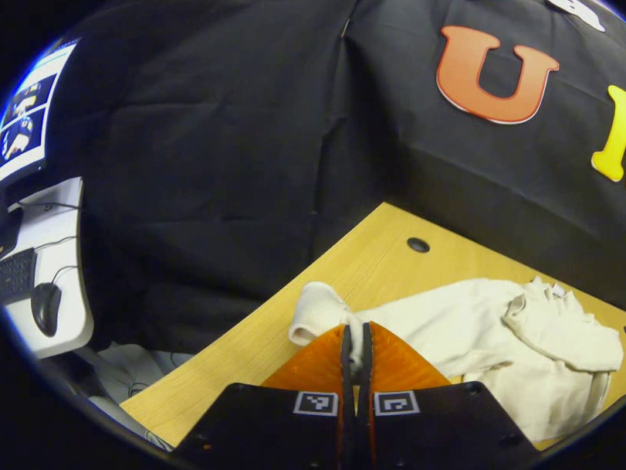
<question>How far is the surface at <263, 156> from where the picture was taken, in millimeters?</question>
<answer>It's about 606 mm away.</answer>
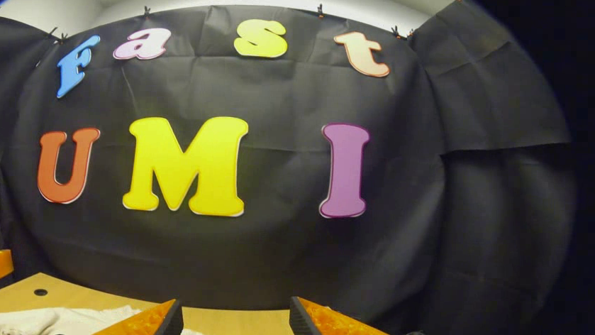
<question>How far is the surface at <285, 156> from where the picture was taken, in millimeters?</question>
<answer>It's about 682 mm away.</answer>
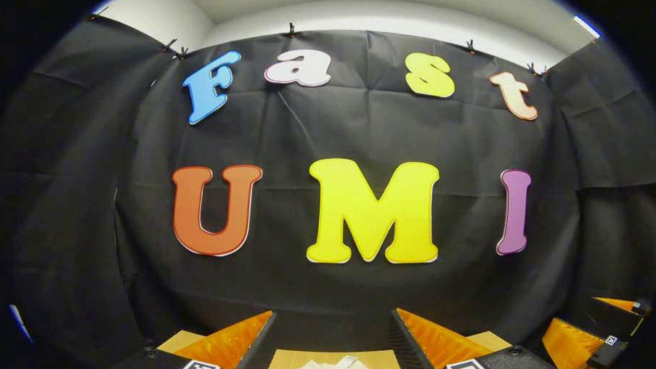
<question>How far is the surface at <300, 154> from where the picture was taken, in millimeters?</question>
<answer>It's about 633 mm away.</answer>
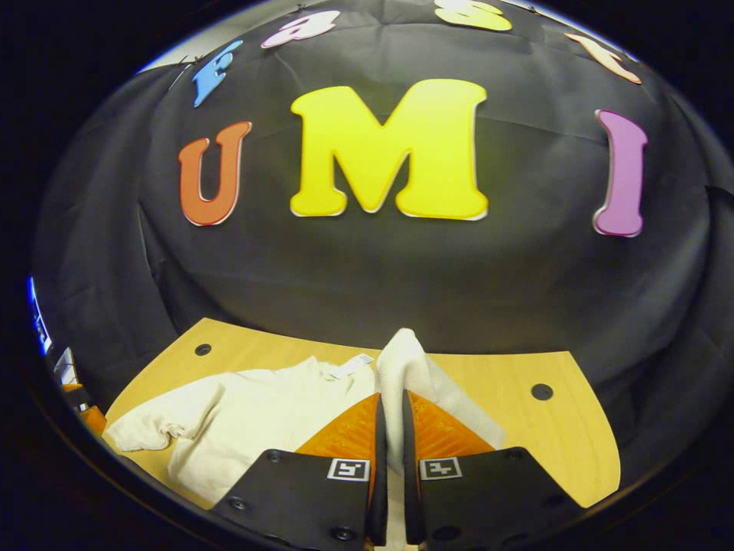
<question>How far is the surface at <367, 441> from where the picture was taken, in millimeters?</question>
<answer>It's about 77 mm away.</answer>
